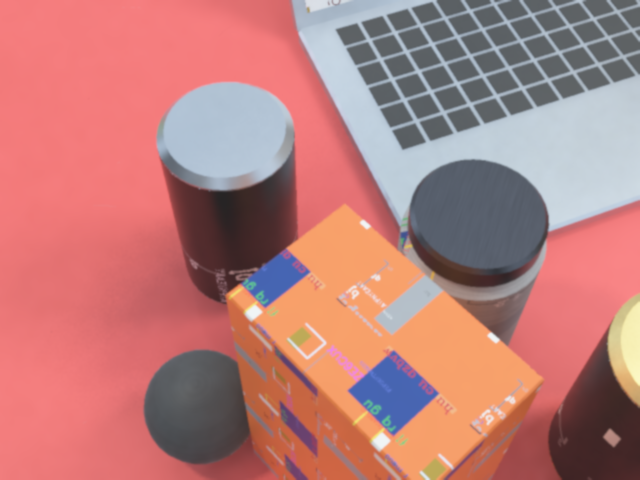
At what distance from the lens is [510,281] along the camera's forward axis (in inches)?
15.44

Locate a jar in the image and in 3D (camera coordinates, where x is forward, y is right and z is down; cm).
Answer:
[478, 238], at (38.9, 6.9, -0.1)

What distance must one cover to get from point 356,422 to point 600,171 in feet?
1.04

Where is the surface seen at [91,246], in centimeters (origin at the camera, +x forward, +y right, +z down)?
(53.2, -13.6, 0.4)

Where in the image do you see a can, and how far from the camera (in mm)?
(229, 181), 409 mm

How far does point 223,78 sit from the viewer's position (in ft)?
1.98

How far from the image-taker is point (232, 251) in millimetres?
455

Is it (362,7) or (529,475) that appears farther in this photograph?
(362,7)

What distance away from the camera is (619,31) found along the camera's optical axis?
0.61 metres

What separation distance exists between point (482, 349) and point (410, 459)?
0.05 meters

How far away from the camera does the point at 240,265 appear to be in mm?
467

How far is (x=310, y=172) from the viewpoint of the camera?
1.840 ft

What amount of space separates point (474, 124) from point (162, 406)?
27.0 centimetres

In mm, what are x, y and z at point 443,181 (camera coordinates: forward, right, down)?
(406, 56, -27)

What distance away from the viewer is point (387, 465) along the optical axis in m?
0.29

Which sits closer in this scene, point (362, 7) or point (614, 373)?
point (614, 373)

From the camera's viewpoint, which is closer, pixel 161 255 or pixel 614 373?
pixel 614 373

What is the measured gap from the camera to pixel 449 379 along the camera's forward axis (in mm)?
302

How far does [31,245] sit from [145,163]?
87mm
